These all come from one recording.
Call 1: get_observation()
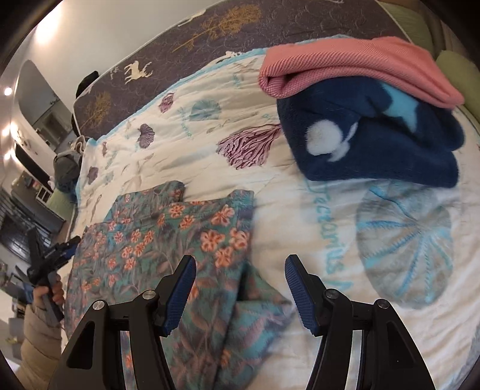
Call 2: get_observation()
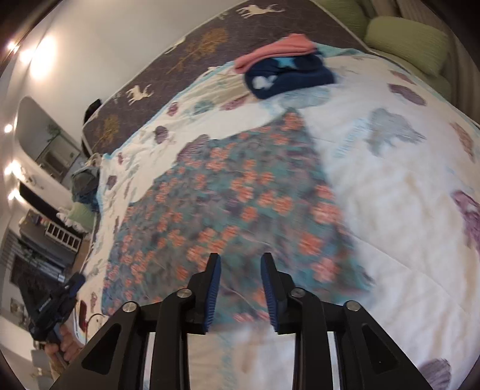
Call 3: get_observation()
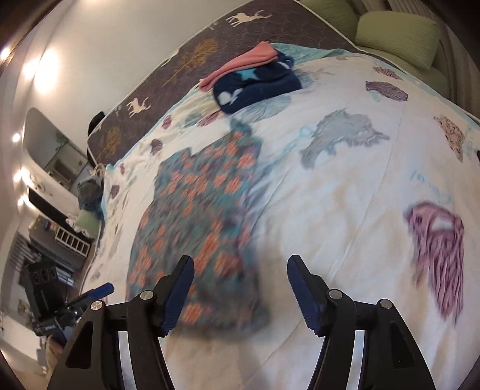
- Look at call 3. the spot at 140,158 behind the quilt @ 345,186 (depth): 81.1 cm
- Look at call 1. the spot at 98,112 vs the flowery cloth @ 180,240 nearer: The flowery cloth @ 180,240
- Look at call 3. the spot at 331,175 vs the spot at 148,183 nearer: The spot at 331,175
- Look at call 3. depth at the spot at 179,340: 15.2 cm
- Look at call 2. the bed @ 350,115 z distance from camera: 22.1 cm
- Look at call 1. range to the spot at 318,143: 13.0 cm
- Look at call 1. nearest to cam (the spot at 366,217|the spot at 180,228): The spot at 366,217
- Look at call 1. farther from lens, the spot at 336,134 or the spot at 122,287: The spot at 122,287
